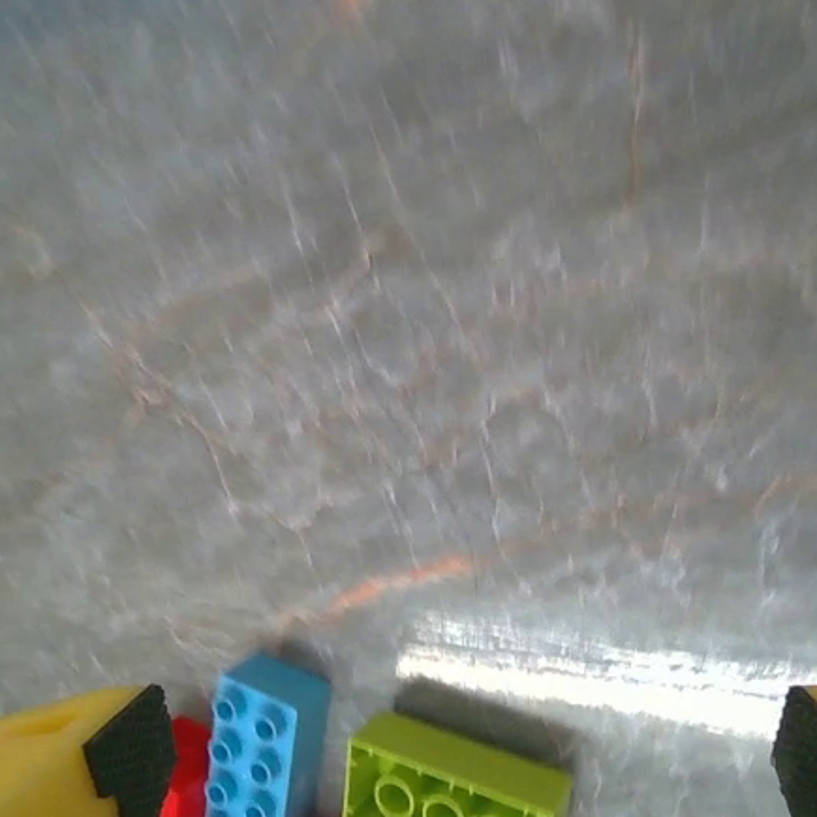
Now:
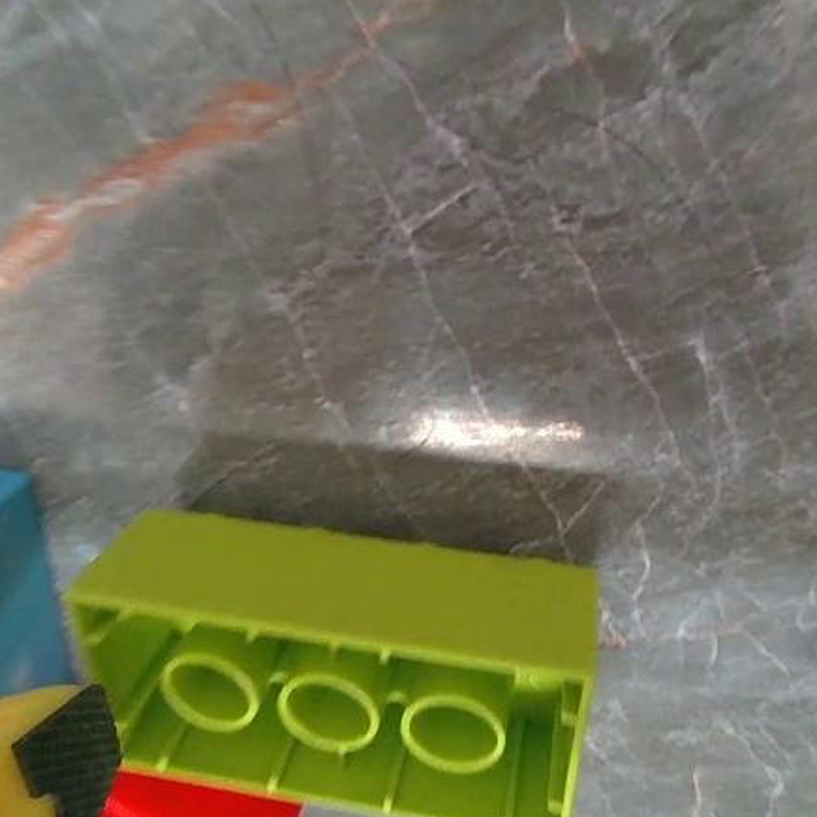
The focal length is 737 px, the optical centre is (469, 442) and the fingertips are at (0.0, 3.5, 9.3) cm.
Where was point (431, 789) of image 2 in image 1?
out of view
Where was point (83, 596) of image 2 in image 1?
[354, 742]
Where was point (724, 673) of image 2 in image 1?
out of view
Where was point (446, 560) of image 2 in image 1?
[506, 756]
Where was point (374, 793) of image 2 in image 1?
out of view
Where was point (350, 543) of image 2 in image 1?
[466, 741]
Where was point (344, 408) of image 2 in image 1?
[473, 681]
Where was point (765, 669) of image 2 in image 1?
out of view
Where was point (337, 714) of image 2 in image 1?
out of view
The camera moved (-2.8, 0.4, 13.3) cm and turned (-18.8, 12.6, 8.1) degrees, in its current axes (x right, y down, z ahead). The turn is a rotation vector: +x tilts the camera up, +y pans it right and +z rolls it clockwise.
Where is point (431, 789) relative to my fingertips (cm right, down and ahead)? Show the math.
Same point in image 1: out of view, so can't triangulate
Depth ≈ 9.8 cm
Right of the camera = (x - centre x) · depth / focal length = (431 - 469) · 9.8 / 737 = -0.5 cm
Down from the camera = (y - centre y) · depth / focal length = (789 - 442) · 9.8 / 737 = 4.6 cm
Offset = (right, down, depth) - fingertips = (-0.5, 4.6, 9.8) - (0.0, 3.5, 9.3) = (-0.5, 1.1, 0.5) cm
Between the fingers? maybe
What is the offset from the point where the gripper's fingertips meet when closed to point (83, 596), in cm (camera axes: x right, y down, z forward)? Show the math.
Same point in image 1: (354, 742)
Lens distortion: small
Without the rotation = (354, 742) rotated by (18.8, -12.6, -8.1) degrees = (221, 517)
Parallax in x = 221 - 83 = 138 px
Pixels from centre = 221 - 469 = -248 px
Depth = (focal length · move right - pixels from centre · move ahead) / parallax = (737 · (-2.8) - (-248) · 13.3) / 138 = (-2063.6 - (-3298.4)) / 138 = 1234.8 / 138 = 8.9 cm
Right of the camera = (x - centre x) · depth / focal length = (83 - 469) · 8.9 / 737 = -4.7 cm
Down from the camera = (y - centre y) · depth / focal length = (596 - 442) · 8.9 / 737 = 1.9 cm
Offset = (right, down, depth) - fingertips = (-4.7, 1.9, 8.9) - (0.0, 3.5, 9.3) = (-4.7, -1.6, -0.4) cm
Between the fingers? maybe
